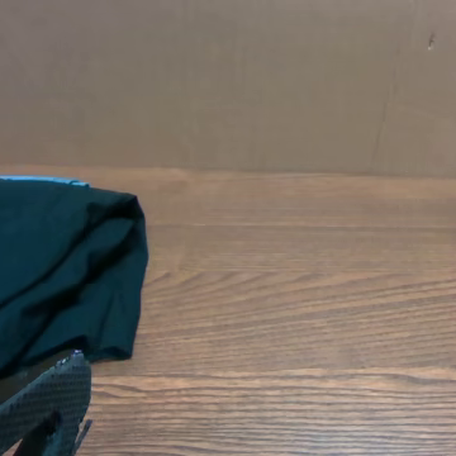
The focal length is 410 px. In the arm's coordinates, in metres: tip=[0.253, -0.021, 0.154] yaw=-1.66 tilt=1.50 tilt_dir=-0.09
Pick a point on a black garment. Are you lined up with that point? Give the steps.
Black garment: pixel (14, 257)
Where the gripper would land if it went straight down: below the picture
Offset right in the picture ≈ -0.192 m
Offset up in the picture ≈ 0.183 m
Picture right, in the arm's axes = (cos(yaw), sin(yaw)) = (cos(-1.66), sin(-1.66)) = (-0.089, -0.996)
Picture up, in the arm's axes = (-sin(yaw), cos(yaw)) = (0.996, -0.089)
Move = offset right × picture right + offset up × picture up = -0.192 × (-0.089, -0.996) + 0.183 × (0.996, -0.089) = (0.199, 0.175) m
New position = tip + move = (0.253, -0.021) + (0.199, 0.175) = (0.452, 0.154) m
Length of the move = √(0.199² + 0.175²) = 0.265 m
Lined up (within 0.02 m)? 0.265 ≥ 0.02, so no
